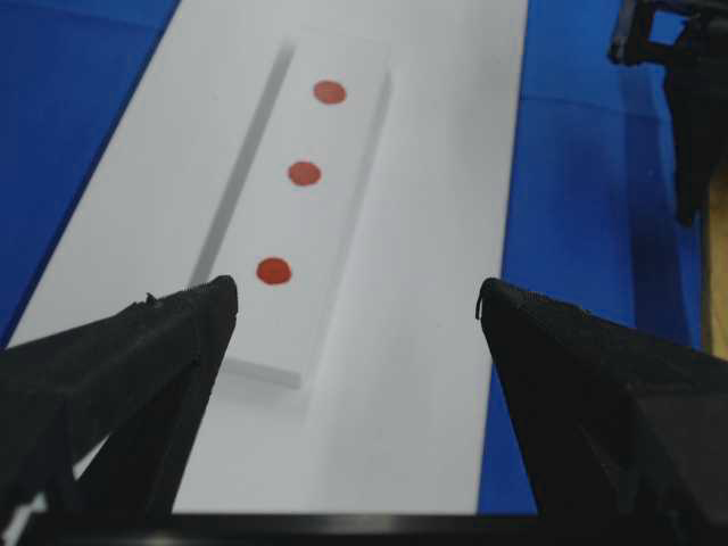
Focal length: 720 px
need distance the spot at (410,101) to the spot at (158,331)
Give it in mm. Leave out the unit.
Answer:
342
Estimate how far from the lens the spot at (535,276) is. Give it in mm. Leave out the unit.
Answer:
377
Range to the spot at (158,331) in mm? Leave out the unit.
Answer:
122
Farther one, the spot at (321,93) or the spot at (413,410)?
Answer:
spot at (321,93)
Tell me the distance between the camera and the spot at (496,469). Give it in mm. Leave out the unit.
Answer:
319
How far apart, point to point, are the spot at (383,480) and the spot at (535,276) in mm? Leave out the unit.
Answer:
136
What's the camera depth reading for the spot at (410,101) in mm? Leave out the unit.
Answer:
437
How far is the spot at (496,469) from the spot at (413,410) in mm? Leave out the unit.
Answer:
45
